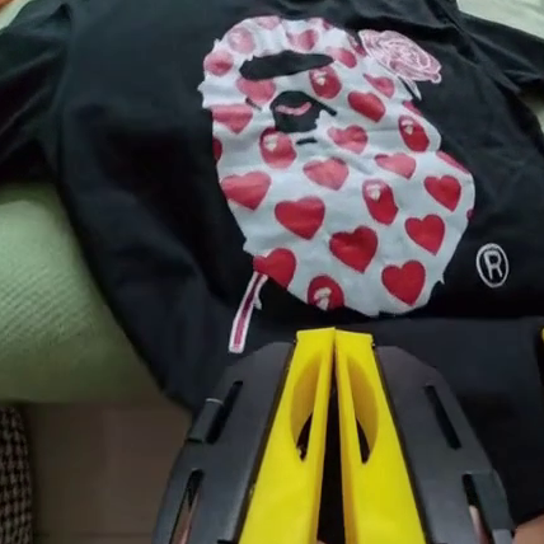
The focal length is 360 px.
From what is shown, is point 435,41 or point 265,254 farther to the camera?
point 435,41

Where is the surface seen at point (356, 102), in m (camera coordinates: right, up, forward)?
(0.080, 0.179, 0.351)

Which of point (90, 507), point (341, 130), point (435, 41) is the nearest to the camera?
point (341, 130)

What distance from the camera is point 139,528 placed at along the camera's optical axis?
58.8 cm

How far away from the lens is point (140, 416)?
67.5 cm

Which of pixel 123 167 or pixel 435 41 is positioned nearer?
pixel 123 167

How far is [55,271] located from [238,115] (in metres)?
0.209

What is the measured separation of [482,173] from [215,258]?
11.47 inches

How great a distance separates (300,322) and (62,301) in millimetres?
201

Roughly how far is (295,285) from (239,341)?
0.070m

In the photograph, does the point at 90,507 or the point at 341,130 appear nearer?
the point at 341,130

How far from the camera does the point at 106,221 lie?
270 mm

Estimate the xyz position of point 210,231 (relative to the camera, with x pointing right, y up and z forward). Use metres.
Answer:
(-0.050, 0.034, 0.296)

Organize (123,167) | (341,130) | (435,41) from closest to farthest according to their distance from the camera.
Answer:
(123,167)
(341,130)
(435,41)

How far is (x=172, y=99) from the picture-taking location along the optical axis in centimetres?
31.2

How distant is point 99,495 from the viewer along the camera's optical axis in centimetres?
60.8

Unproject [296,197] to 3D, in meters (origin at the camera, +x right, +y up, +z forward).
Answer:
(0.020, 0.065, 0.310)

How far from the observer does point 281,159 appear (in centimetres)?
32.5

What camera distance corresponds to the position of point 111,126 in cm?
29.1

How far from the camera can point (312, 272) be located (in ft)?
0.979

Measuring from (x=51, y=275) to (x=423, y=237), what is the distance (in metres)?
0.328

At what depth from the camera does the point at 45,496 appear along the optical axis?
1.946 feet

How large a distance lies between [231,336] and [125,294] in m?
0.085
